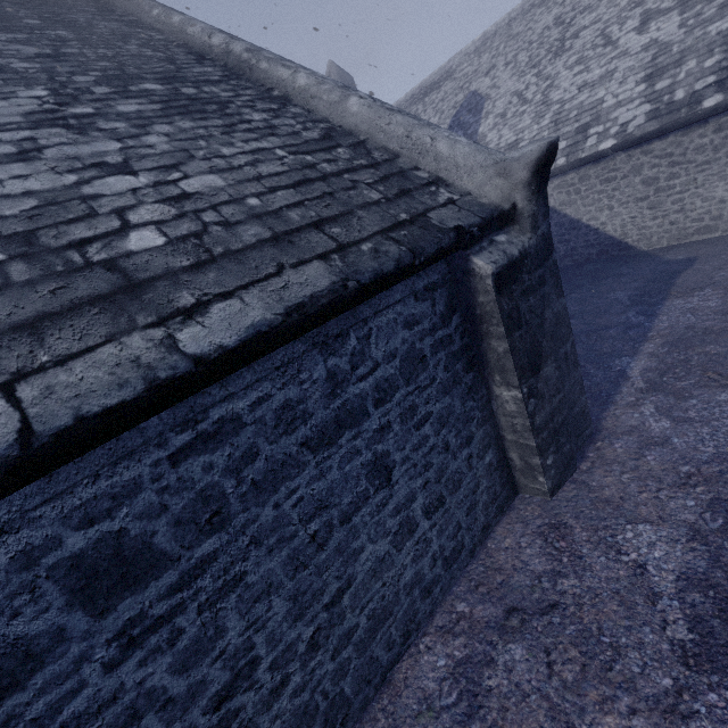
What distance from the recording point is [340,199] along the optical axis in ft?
10.1

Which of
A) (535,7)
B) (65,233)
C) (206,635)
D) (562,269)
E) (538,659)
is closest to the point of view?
(206,635)

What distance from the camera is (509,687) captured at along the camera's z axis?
252 cm

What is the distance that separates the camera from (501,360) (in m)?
3.38

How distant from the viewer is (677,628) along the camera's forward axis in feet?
8.12

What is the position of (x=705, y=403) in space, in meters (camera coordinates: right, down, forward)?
(3.95, 0.45, 4.21)

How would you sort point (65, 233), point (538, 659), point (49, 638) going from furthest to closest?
point (538, 659), point (65, 233), point (49, 638)

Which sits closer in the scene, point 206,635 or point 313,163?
point 206,635

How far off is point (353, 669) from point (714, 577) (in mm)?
2723

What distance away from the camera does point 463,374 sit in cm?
339

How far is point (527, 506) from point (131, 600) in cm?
353

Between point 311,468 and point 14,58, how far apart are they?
5.31 m

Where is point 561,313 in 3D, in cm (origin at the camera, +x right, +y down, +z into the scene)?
(207, -53, 381)

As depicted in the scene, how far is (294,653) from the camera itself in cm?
235

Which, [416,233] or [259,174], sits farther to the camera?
[259,174]

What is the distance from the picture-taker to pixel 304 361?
2361mm

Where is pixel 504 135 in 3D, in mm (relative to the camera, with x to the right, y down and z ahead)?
(4878, -7920, 12641)

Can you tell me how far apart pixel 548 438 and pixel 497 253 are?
6.36ft

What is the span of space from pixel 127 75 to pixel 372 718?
21.4 ft

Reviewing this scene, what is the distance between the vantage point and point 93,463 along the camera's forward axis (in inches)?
67.4

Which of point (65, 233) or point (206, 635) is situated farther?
point (65, 233)

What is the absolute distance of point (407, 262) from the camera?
8.75ft

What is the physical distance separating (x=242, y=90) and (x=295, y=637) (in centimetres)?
552
